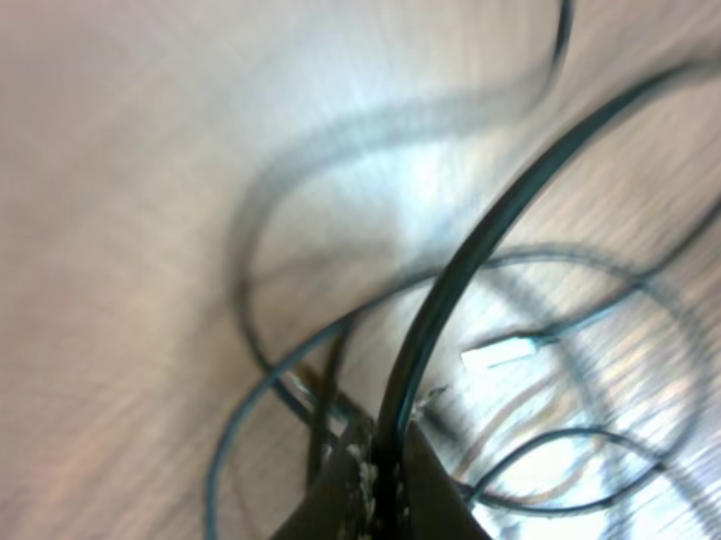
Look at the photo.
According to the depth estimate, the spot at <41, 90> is 19.6 cm from the camera.
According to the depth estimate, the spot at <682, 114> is 20.1 cm from the camera.
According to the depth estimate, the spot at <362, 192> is 20.3 cm from the camera.
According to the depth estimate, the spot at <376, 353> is 21.0 cm from the camera.
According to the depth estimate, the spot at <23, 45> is 19.4 cm from the camera.
